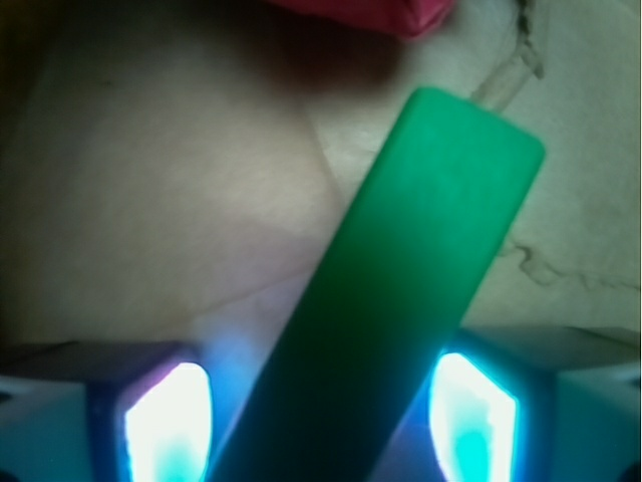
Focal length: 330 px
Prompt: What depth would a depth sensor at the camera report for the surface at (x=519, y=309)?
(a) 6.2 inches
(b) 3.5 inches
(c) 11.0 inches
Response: (b) 3.5 inches

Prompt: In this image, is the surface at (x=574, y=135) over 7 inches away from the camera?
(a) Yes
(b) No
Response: (b) No

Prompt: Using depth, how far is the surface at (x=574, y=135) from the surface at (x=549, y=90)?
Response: 0.6 inches

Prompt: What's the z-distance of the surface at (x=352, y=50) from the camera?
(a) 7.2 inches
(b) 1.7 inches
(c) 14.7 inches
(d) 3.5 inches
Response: (d) 3.5 inches

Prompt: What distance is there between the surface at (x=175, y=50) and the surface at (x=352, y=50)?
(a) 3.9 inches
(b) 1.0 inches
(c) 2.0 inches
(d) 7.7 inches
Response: (c) 2.0 inches

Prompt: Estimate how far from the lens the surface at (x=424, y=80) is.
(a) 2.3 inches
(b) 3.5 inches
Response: (b) 3.5 inches

